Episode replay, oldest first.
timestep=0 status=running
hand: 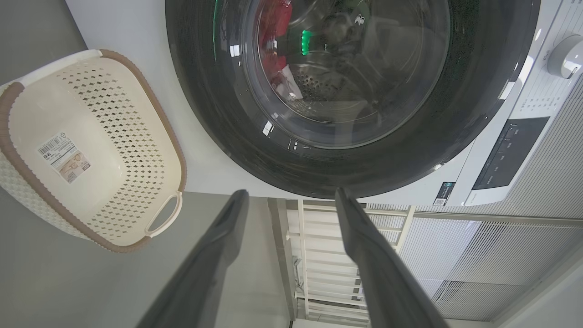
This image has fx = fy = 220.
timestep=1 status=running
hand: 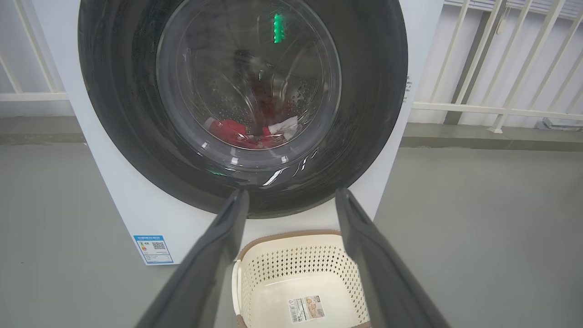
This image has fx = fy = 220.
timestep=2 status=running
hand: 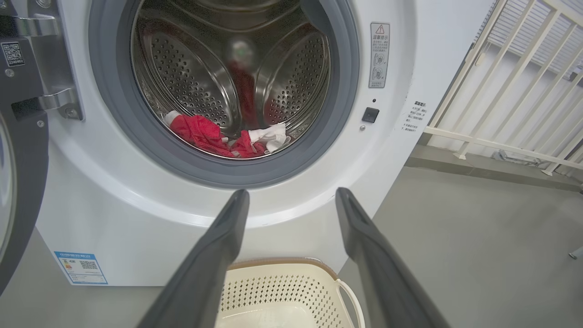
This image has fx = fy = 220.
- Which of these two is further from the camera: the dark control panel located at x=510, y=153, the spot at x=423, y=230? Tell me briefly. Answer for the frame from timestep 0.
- The spot at x=423, y=230, it's more distant.
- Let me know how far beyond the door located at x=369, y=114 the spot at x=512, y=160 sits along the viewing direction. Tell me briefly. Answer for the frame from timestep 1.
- 73.9 cm behind.
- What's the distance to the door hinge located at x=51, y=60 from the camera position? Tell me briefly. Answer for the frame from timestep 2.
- It's about 21.3 cm away.
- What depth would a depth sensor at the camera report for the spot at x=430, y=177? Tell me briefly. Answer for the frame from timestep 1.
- The depth is 98.0 cm.
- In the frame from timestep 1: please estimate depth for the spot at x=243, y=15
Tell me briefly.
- About 30.8 cm from the camera.
